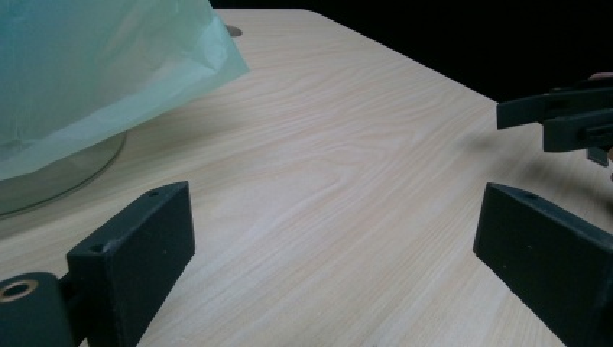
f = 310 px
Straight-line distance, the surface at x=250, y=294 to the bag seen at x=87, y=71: 132mm.
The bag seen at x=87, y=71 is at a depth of 148mm.
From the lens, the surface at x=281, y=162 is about 233mm away.
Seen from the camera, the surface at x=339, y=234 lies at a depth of 192mm.
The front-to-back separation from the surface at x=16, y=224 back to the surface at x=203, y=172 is 55mm.
